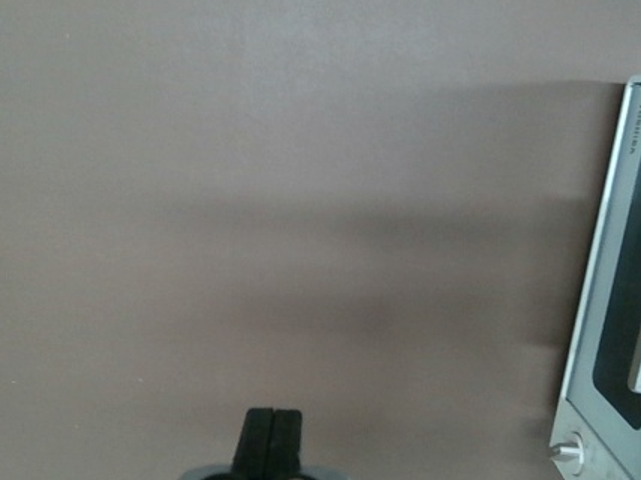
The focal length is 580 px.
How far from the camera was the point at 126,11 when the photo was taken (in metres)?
0.513

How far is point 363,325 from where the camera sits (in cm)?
57.1

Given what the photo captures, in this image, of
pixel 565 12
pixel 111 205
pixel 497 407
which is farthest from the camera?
pixel 497 407

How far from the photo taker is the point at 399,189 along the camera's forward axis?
0.542 metres

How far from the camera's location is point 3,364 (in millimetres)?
589

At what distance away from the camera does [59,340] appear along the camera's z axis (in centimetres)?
58.2

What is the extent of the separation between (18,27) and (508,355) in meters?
0.558

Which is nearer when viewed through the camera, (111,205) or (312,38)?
(312,38)

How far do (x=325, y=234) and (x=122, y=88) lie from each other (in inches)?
9.12

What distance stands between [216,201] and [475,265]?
25.5 cm

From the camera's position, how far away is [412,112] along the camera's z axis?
0.527m

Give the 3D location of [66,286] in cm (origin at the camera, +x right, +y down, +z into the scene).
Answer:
(-25.2, 4.6, 57.0)

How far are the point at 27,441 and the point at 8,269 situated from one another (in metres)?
0.189

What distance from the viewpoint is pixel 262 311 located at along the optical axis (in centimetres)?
57.1

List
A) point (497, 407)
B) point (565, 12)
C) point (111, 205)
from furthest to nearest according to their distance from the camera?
point (497, 407) > point (111, 205) > point (565, 12)

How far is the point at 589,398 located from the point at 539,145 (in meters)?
0.229

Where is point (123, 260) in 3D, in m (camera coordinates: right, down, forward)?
(-0.193, 0.021, 0.563)

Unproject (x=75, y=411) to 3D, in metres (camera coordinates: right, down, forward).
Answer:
(-0.255, 0.180, 0.599)

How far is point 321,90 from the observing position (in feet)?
1.720

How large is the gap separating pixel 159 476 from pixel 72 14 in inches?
18.50

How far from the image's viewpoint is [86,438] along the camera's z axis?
605 mm

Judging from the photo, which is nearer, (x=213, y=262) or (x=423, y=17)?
(x=423, y=17)

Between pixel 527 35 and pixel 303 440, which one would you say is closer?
pixel 527 35
